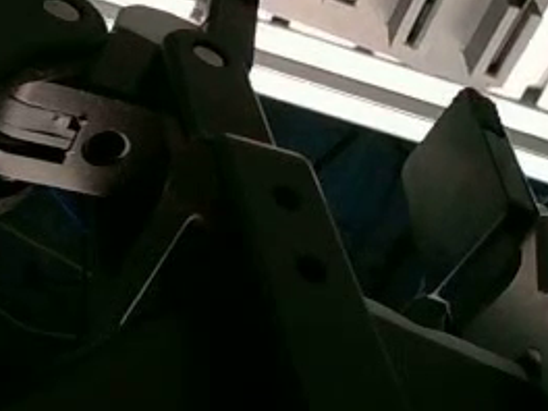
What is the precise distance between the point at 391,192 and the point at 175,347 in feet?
4.504

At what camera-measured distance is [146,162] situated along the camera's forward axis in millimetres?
109

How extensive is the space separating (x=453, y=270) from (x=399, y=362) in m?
0.046

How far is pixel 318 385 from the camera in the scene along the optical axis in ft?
0.227

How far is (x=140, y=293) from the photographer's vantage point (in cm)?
9.3

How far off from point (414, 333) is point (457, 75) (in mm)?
286

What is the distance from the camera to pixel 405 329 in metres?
0.090

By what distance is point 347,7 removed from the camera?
0.331 metres

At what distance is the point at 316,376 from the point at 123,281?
0.033 meters

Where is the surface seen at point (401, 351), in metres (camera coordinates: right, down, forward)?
(0.013, 0.015, 0.088)

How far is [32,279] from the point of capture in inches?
62.72

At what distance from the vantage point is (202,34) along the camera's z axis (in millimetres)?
117

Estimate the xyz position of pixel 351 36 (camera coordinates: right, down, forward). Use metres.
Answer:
(0.034, -0.074, 0.353)

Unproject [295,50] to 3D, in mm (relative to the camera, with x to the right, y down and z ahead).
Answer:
(10, -71, 370)

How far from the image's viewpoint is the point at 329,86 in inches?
14.87

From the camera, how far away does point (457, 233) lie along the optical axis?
13.3 centimetres

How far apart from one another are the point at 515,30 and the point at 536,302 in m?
0.243

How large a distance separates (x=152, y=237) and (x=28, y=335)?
1685 mm
